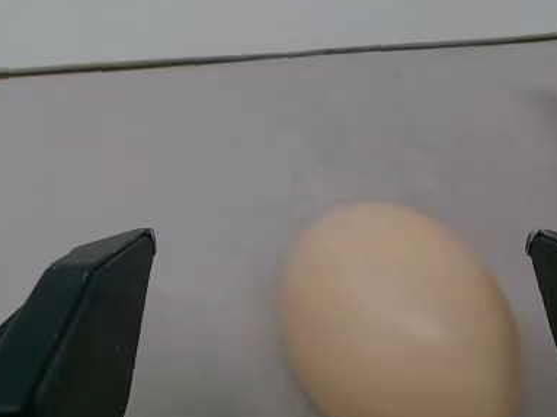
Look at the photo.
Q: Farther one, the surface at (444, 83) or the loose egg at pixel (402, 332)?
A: The surface at (444, 83).
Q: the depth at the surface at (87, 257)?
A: About 81 mm.
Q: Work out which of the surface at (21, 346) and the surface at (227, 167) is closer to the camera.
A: The surface at (21, 346).
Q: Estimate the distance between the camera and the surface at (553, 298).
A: About 93 mm.
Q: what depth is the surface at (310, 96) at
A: About 171 mm.
